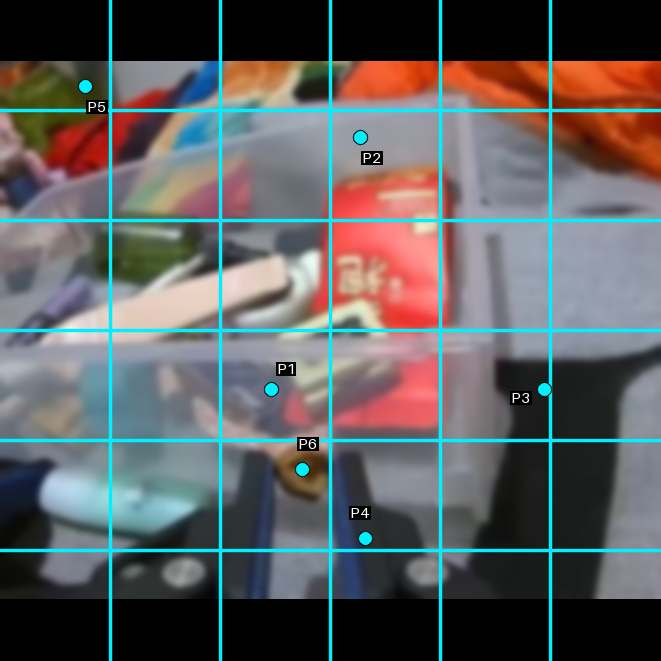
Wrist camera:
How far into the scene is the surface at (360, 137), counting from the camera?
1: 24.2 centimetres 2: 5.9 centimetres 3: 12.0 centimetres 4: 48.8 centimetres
1
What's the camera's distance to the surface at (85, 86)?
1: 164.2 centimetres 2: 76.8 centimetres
1
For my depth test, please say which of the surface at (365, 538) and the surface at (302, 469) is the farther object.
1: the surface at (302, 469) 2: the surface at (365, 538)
1
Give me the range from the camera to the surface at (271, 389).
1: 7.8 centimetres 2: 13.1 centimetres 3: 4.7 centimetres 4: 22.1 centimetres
2
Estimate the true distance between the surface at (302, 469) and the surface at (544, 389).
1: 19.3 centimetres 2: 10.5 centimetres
2
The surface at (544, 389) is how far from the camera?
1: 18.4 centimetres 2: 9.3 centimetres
1
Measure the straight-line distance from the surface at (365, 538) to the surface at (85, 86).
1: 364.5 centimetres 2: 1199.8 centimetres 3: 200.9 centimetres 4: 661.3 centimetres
3
